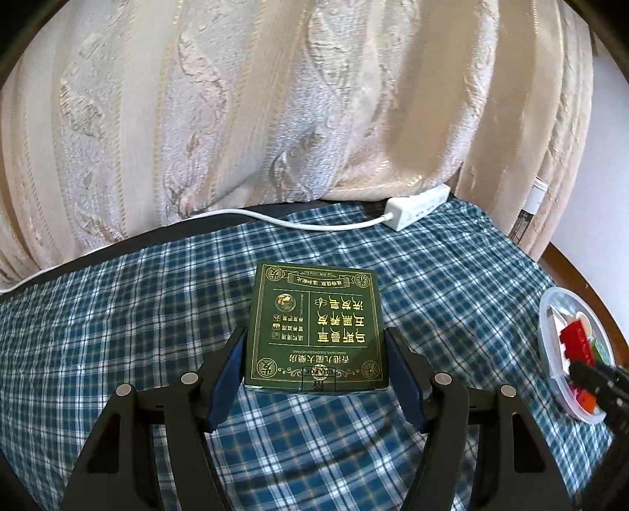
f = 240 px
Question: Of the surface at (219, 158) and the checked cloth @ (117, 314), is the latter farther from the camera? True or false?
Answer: False.

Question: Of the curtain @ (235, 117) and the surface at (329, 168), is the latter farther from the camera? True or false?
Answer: True.

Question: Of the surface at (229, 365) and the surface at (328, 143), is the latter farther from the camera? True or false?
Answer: True.

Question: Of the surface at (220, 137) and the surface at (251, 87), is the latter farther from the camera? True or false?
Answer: False.

